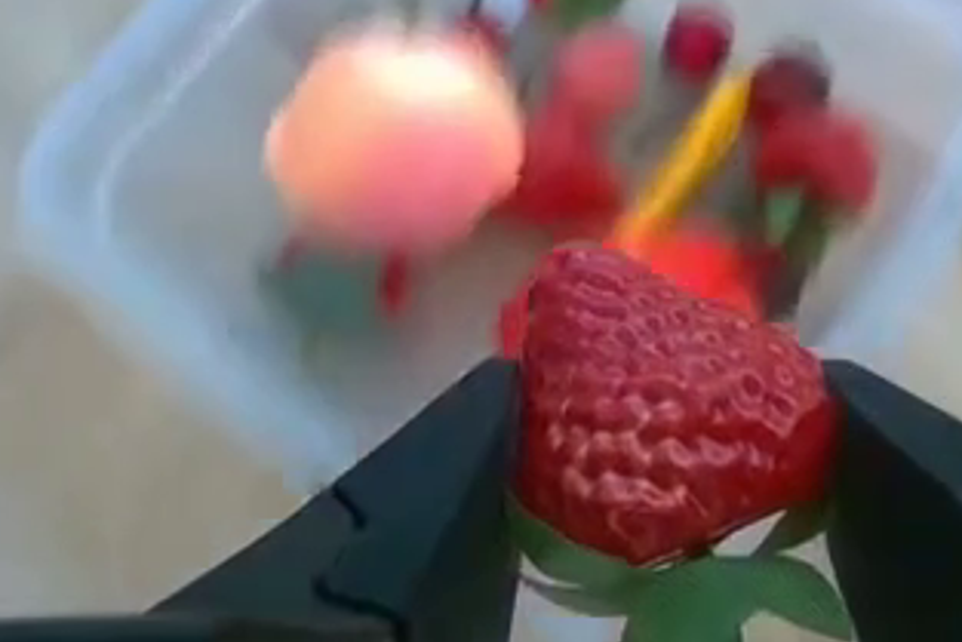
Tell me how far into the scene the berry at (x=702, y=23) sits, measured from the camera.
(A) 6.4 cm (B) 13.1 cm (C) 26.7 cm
C
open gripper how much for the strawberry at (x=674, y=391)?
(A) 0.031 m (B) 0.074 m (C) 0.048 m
A
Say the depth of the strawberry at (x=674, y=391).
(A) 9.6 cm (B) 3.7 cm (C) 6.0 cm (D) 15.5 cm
A
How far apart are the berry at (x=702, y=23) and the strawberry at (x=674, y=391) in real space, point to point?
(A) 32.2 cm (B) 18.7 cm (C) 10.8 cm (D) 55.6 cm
B
